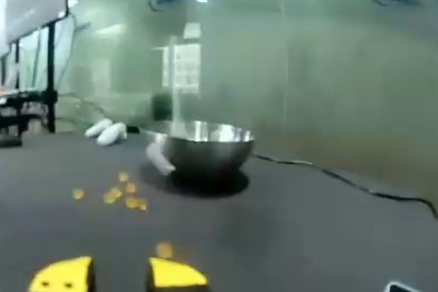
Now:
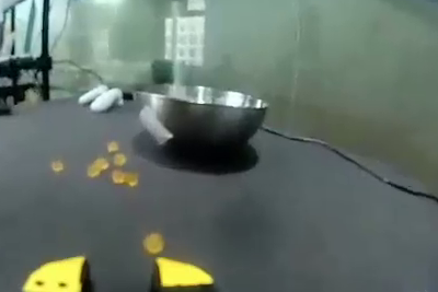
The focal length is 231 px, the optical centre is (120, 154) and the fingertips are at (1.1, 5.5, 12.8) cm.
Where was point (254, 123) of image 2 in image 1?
[244, 154]
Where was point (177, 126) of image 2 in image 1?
[179, 160]
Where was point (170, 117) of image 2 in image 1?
[172, 153]
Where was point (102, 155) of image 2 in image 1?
[115, 185]
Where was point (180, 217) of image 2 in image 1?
[185, 235]
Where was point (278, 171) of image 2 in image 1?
[269, 191]
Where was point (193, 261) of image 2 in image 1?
[188, 263]
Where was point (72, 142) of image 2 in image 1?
[86, 173]
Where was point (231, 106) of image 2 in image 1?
[224, 141]
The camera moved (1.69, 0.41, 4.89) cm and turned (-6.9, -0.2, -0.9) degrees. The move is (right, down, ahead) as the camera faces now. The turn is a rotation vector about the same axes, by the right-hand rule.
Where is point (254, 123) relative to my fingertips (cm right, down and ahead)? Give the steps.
Match in image 1: (244, 154)
Lens distortion: too large to triangulate
Depth ≈ 23.9 cm
Right of the camera ≈ 15.8 cm
Down from the camera ≈ -3.7 cm
From the fingertips = (right, down, depth) - fingertips = (15.8, -3.7, 23.9) - (1.1, 5.5, 12.8) = (14.7, -9.2, 11.1) cm
Between the fingers? no
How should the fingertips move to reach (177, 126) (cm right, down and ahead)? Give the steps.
Match in image 1: (179, 160)
Lens distortion: small
Corrected for the turn = (179, 160) rotated by (6.9, 0.2, 0.9) degrees = (180, 133)
Shift in y = 133 - 126 = 7 px, too small to triangulate
Depth ≈ 25.3 cm
Right of the camera ≈ 6.4 cm
Down from the camera ≈ -3.1 cm
From the fingertips = (right, down, depth) - fingertips = (6.4, -3.1, 25.3) - (1.1, 5.5, 12.8) = (5.3, -8.6, 12.5) cm
Between the fingers? no
